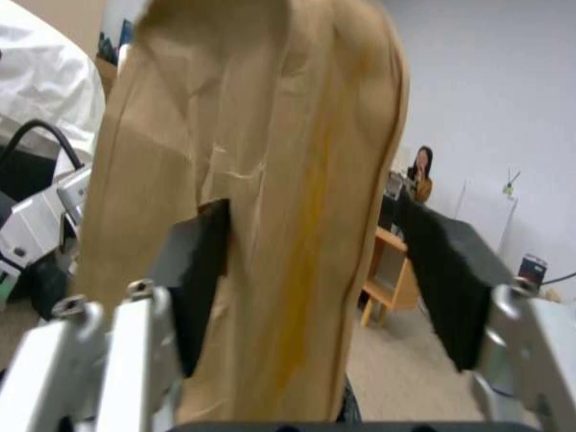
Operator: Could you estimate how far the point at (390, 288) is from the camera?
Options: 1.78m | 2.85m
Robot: 1.78m
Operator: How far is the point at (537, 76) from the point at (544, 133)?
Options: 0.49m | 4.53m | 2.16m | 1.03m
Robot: 0.49m
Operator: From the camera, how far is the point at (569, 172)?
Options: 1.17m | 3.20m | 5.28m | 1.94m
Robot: 3.20m
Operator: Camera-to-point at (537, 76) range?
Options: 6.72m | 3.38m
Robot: 3.38m
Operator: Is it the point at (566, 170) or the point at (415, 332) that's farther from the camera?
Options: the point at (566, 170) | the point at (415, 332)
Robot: the point at (566, 170)
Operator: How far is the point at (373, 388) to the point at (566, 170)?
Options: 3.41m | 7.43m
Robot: 3.41m
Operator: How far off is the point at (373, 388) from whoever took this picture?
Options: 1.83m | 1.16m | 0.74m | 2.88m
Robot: 1.16m
